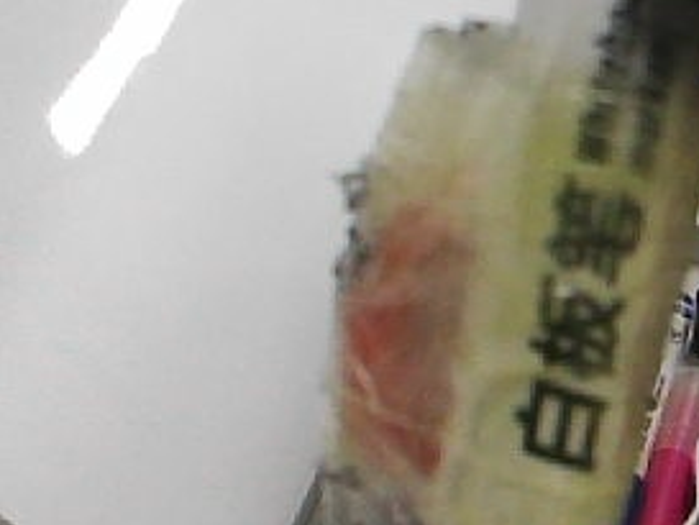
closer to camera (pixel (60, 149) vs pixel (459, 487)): Pixel (459, 487)
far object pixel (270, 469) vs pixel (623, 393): Pixel (270, 469)
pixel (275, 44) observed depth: 0.288 metres
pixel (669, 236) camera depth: 0.081 metres
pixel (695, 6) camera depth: 0.081 metres
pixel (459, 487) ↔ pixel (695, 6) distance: 0.036 metres
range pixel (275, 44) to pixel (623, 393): 0.215 metres
